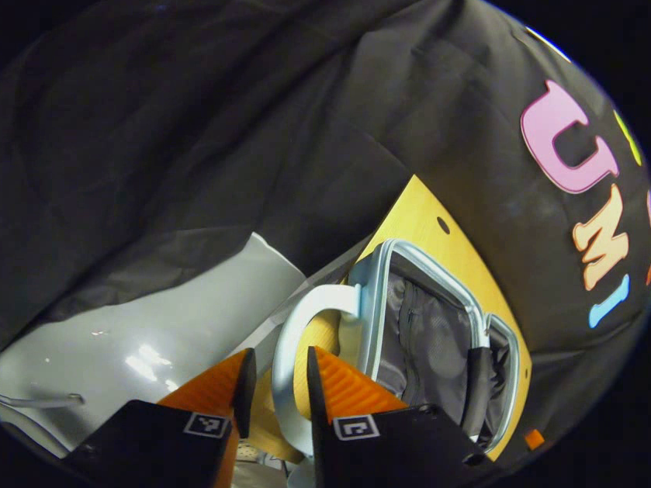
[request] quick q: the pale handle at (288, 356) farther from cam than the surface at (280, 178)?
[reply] No
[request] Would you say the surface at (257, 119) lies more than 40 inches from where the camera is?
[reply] No
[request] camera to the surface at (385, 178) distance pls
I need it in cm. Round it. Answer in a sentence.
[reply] The estimated depth of the surface at (385, 178) from the camera is 71 centimetres.
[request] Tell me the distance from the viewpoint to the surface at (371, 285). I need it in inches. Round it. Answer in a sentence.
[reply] In this image, the depth of the surface at (371, 285) is roughly 7 inches.
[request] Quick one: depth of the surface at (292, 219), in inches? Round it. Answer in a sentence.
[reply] In this image, the depth of the surface at (292, 219) is roughly 36 inches.
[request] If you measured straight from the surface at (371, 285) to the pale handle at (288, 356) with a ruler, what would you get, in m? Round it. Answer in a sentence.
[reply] Measured point to point, the surface at (371, 285) and the pale handle at (288, 356) are 0.08 metres apart.
